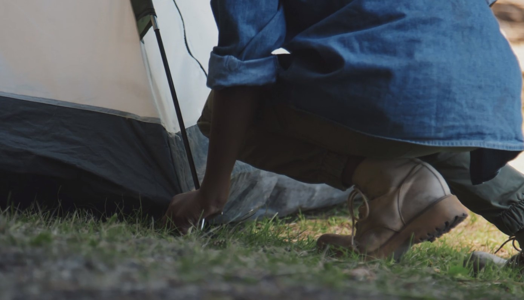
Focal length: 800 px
The spot at pixel (x=129, y=39) and the tan leather boot at pixel (x=397, y=208) differ in depth, and the closer of them is the tan leather boot at pixel (x=397, y=208).
Between the sleeve cuff at pixel (x=240, y=71) and the tan leather boot at pixel (x=397, y=208), the distance is 0.42 m.
From the lens, the spot at pixel (x=18, y=136) is about 1.91 m away.
